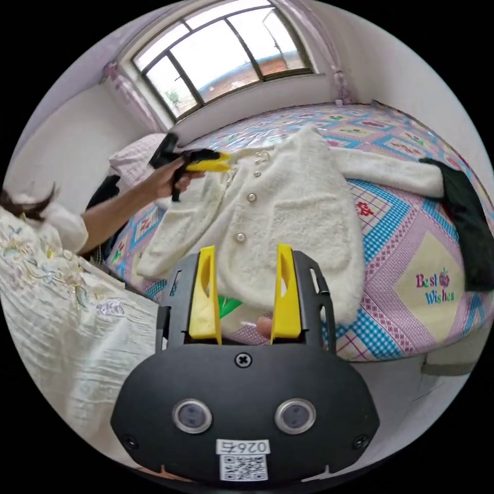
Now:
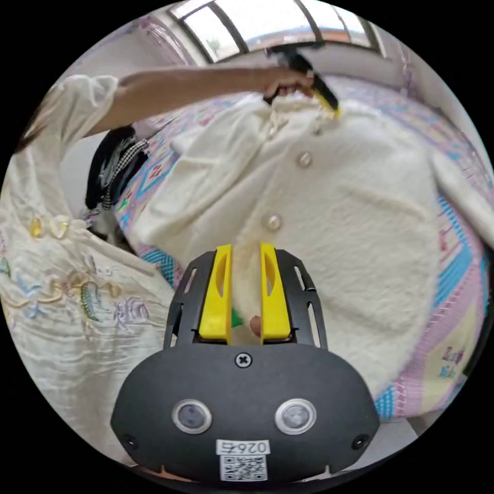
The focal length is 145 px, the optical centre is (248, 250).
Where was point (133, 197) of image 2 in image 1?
[126, 247]
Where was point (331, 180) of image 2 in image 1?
[270, 203]
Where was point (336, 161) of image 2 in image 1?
[273, 190]
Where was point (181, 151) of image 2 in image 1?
[166, 207]
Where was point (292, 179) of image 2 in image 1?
[246, 210]
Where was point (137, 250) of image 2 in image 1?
[140, 286]
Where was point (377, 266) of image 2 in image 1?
[308, 241]
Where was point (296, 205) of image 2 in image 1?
[251, 224]
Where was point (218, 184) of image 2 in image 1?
[201, 224]
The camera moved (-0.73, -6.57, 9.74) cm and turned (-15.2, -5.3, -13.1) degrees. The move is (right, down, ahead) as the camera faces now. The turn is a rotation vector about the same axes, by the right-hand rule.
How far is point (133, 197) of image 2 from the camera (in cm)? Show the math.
In image 1: (126, 247)
Lens distortion: too large to triangulate
Estimated depth ≈ 51.0 cm
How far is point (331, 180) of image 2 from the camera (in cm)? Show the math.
In image 1: (270, 203)
Lens distortion: too large to triangulate
Estimated depth ≈ 16.9 cm
